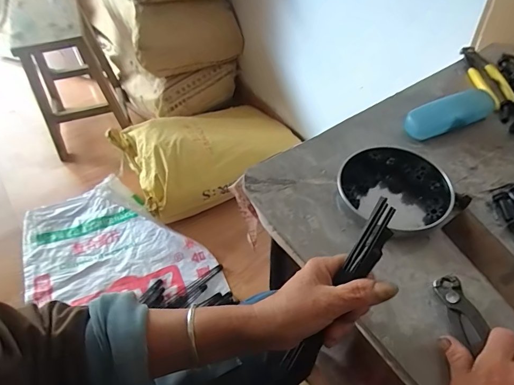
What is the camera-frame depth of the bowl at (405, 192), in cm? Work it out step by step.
Opposite edges: (337, 190), (454, 190)
Physical span parallel to the image plane: about 15.1 cm
Apparent span = 454 - 337 = 117 px
Focal length: about 370 px
Depth = focal length * physical span / apparent span = 370 * 15.1 / 117 = 47.8 cm
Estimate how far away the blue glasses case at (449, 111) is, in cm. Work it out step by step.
Opposite edges: (404, 130), (492, 98)
Physical span parallel to the image plane: about 14.1 cm
Apparent span = sqrt((492 - 404)^2 + (130 - 98)^2) = 94 px
Depth = focal length * physical span / apparent span = 370 * 14.1 / 94 = 55.5 cm
